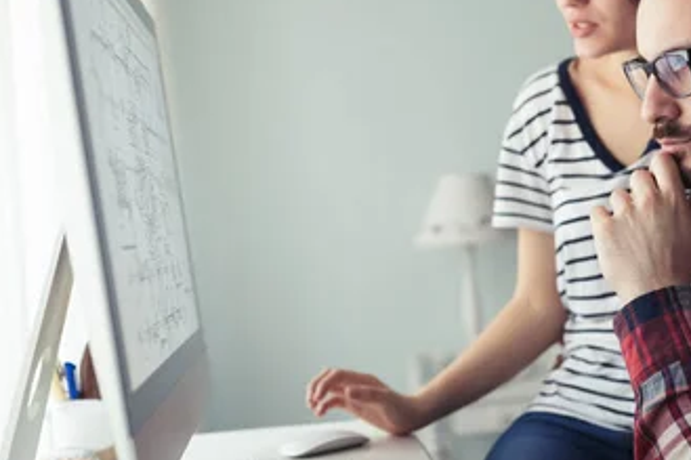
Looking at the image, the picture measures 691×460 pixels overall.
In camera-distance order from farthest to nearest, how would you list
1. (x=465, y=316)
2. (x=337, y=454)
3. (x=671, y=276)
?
(x=465, y=316) → (x=337, y=454) → (x=671, y=276)

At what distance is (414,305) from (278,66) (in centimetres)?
82

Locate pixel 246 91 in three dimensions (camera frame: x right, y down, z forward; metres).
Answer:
(-0.29, -0.40, 3.24)

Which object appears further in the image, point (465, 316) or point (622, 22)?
point (465, 316)

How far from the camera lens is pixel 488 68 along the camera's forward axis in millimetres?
3290

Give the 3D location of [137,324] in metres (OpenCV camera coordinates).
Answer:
(-0.16, 0.07, 0.87)

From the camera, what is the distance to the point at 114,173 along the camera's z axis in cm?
87

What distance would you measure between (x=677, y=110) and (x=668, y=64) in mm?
49

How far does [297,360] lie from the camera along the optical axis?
129 inches

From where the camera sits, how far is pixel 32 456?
1.03 m

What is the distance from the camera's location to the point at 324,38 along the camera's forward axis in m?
3.26

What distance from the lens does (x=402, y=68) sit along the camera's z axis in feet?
10.8

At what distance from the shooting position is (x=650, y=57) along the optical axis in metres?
1.10

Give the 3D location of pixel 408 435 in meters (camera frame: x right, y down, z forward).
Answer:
(0.08, 0.26, 1.35)

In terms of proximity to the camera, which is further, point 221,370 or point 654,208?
point 221,370

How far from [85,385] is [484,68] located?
7.36 ft

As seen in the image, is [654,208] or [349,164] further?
[349,164]

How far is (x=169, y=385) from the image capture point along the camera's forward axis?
978 millimetres

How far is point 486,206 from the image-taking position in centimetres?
302

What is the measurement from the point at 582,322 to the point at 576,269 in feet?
0.24

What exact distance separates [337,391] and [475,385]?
236 millimetres

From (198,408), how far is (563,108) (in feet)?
2.28

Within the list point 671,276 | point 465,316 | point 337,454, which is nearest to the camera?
point 671,276
